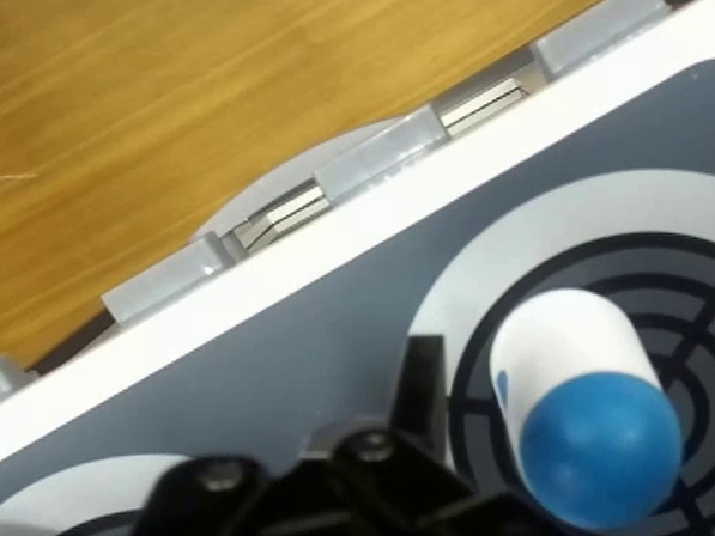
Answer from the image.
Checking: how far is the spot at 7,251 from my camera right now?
Maybe 77.0 centimetres.
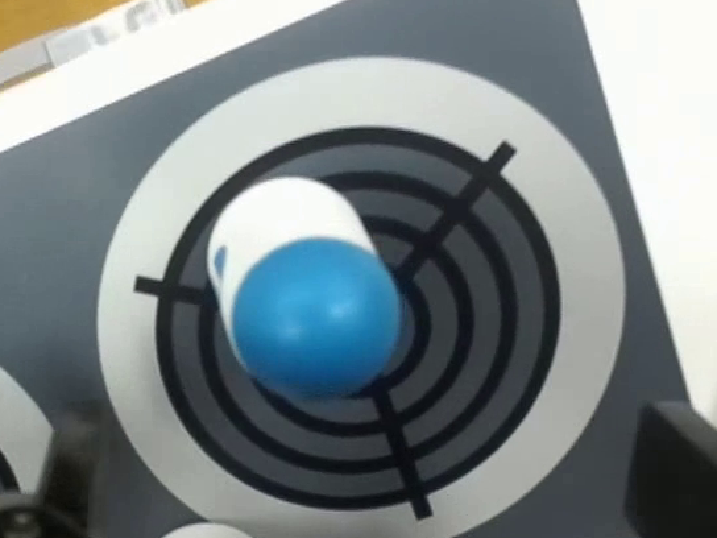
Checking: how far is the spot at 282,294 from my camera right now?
Maybe 16.0 centimetres.
